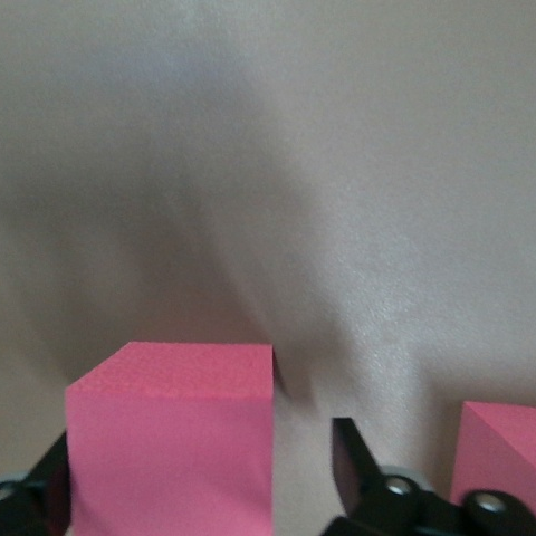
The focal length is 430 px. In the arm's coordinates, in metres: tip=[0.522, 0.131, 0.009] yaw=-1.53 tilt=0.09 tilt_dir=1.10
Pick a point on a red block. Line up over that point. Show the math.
Red block: pixel (171, 442)
Spot straight below the gripper: (213, 427)
Error right in the image ≈ -0.005 m
Error up in the image ≈ 0.016 m (as if seen from straight overhead; perspective puts the point's pixel below the landing spot)
Image right, in the arm's axes = (cos(yaw), sin(yaw)) = (cos(-1.53), sin(-1.53)) = (0.041, -0.999)
Image up, in the arm's axes = (-sin(yaw), cos(yaw)) = (0.999, 0.041)
Move = error right × image right + error up × image up = -0.005 × (0.041, -0.999) + 0.016 × (0.999, 0.041) = (0.016, 0.006) m
Target = tip + move = (0.522, 0.131) + (0.016, 0.006) = (0.538, 0.137) m
Length of the move = √(0.016² + 0.006²) = 0.017 m
Already lined up (within 0.02 m)? 0.017 < 0.02, so yes
